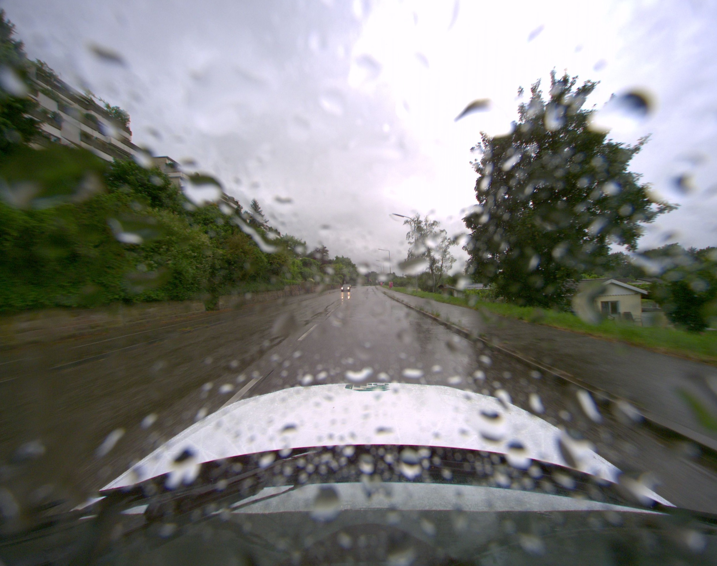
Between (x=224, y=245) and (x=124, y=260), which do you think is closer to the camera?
(x=124, y=260)

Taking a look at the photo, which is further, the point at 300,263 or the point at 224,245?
the point at 300,263

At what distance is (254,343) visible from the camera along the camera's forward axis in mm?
7150

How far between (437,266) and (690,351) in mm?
44124

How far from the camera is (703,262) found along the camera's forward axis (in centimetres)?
1099

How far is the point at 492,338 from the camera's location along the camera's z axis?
6.59 metres

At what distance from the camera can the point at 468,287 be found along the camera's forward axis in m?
35.7

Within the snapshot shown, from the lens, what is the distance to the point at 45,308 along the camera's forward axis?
770 cm

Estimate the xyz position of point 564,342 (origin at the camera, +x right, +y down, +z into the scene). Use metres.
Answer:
(4.30, 1.29, 5.76)

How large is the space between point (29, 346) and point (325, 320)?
8482 millimetres

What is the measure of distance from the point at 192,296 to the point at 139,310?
10.4 ft

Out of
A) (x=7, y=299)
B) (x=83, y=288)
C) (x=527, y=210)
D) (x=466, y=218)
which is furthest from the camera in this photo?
(x=466, y=218)

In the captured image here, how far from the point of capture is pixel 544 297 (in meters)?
15.7

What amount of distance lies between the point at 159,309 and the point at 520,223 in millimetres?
17543

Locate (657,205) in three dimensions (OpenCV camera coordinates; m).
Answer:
(14.15, -3.59, 12.90)

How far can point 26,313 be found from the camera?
7.34m

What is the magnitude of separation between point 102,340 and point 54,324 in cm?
160

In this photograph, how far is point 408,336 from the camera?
7.45m

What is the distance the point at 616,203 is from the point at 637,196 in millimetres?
1268

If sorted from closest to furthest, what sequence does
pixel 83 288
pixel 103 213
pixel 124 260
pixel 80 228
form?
pixel 80 228, pixel 83 288, pixel 103 213, pixel 124 260

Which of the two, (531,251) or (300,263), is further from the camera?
(300,263)

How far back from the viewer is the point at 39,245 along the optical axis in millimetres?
7380

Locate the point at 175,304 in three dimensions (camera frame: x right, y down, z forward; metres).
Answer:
(-9.18, 1.11, 13.09)
